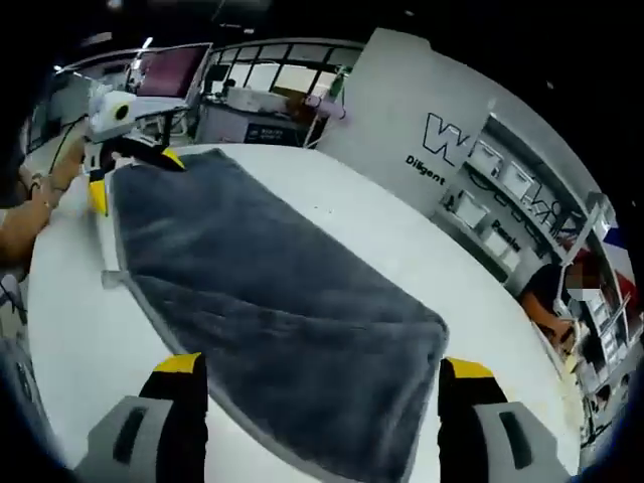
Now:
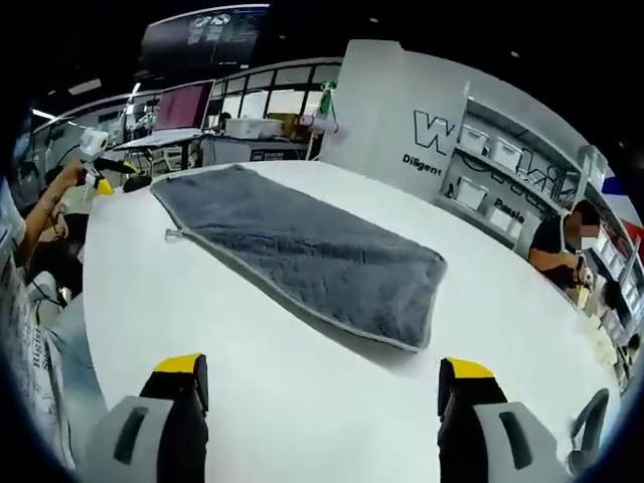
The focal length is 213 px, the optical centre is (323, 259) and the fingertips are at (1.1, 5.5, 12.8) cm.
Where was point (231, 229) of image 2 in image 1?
[181, 288]
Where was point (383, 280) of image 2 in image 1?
[375, 381]
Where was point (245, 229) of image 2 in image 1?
[198, 290]
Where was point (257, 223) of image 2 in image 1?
[216, 270]
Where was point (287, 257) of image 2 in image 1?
[249, 347]
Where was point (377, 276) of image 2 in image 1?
[368, 375]
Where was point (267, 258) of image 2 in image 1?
[220, 348]
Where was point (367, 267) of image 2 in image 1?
[357, 358]
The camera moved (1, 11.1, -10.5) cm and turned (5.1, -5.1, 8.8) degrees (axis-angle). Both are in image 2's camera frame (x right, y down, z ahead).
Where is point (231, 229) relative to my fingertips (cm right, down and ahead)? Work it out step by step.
Same point in image 1: (181, 288)
Lens distortion: too large to triangulate
Depth: about 29.7 cm
Right of the camera: about -13.8 cm
Down from the camera: about -4.4 cm
From the fingertips = (right, down, depth) - fingertips = (-13.8, -4.4, 29.7) - (1.1, 5.5, 12.8) = (-14.9, -9.9, 16.9) cm
Between the fingers? no
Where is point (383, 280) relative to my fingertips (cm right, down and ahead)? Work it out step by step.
Same point in image 1: (375, 381)
Lens distortion: too large to triangulate
Depth: about 28.8 cm
Right of the camera: about 8.4 cm
Down from the camera: about 2.9 cm
From the fingertips = (right, down, depth) - fingertips = (8.4, 2.9, 28.8) - (1.1, 5.5, 12.8) = (7.3, -2.6, 16.0) cm
Between the fingers? no
